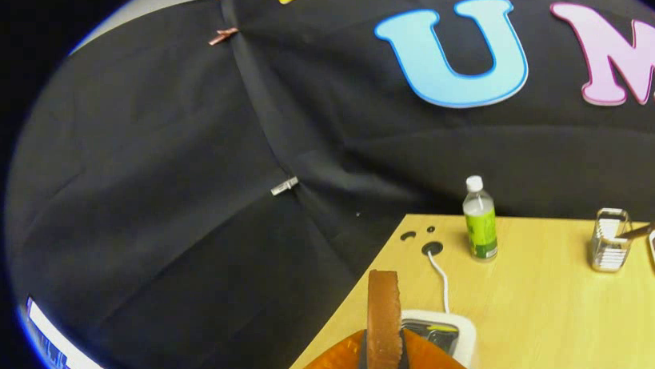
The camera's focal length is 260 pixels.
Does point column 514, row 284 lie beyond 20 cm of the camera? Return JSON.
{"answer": true}
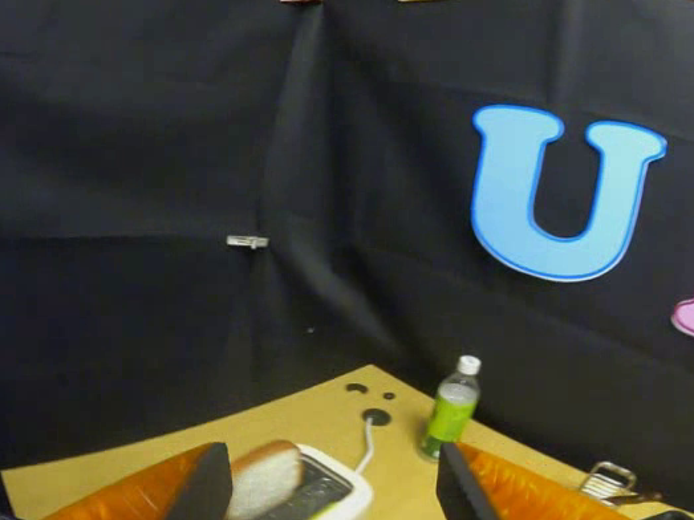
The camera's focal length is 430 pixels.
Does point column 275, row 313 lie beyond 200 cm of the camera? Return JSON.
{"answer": false}
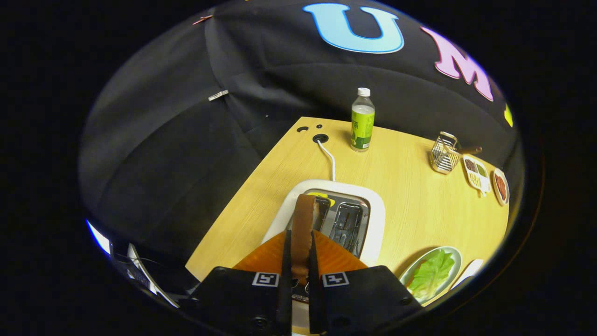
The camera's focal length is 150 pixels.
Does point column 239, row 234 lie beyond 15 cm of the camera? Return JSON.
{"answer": true}
